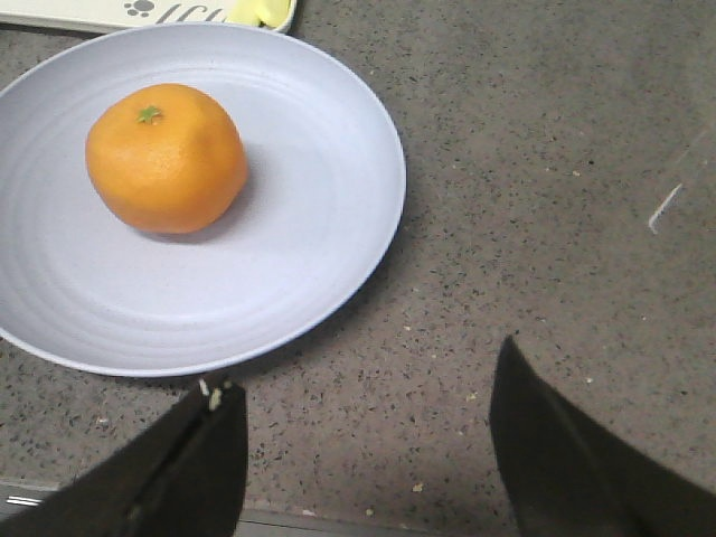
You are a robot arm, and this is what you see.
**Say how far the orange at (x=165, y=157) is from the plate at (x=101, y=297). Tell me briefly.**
About 7.9cm, straight-line.

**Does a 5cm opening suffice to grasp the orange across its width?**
No.

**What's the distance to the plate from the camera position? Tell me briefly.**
27.2cm, roughly.

